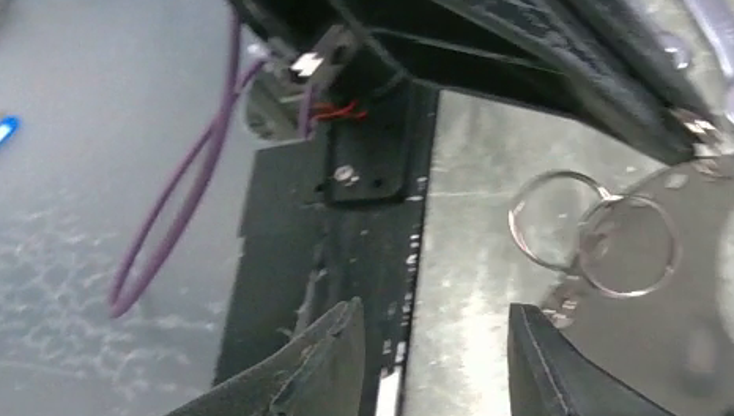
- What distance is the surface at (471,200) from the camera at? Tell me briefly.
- About 39.2 cm.
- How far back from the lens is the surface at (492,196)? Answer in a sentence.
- The surface at (492,196) sits about 38.8 cm away.
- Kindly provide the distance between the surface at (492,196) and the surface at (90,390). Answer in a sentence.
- I get 28.1 cm.
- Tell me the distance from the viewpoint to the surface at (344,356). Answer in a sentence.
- The depth is 12.7 cm.
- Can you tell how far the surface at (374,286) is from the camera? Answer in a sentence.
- Its depth is about 39.3 cm.
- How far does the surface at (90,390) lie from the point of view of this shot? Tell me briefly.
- Estimated at 45.3 cm.
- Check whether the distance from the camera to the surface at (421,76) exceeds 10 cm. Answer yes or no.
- Yes
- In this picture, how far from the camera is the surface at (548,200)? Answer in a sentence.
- The camera is 36.9 cm from the surface at (548,200).
